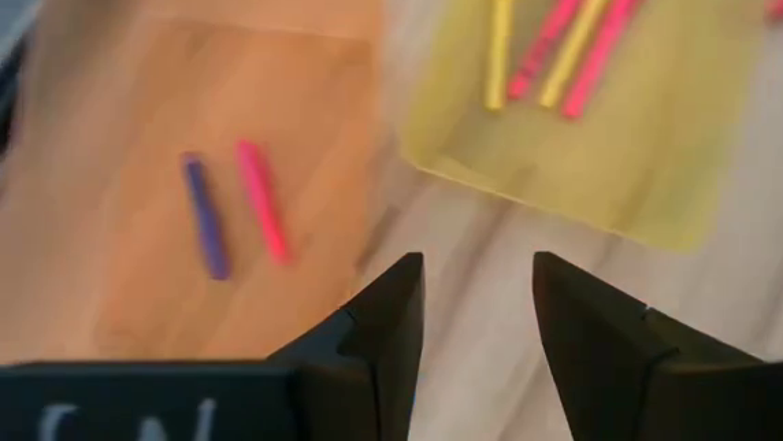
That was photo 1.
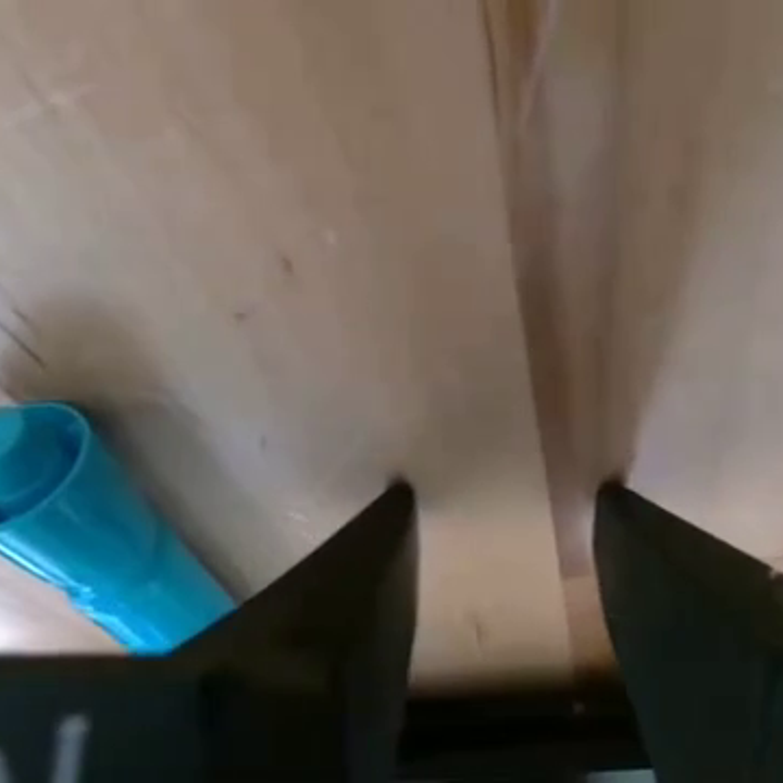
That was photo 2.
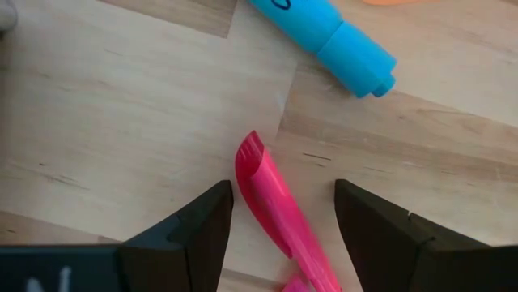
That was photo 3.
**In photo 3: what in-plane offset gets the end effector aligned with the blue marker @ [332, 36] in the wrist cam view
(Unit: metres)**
0.012 metres right, then 0.060 metres up.

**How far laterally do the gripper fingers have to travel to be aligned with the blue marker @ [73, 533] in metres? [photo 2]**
0.056 metres left.

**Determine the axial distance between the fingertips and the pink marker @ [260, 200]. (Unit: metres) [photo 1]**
0.179 metres.

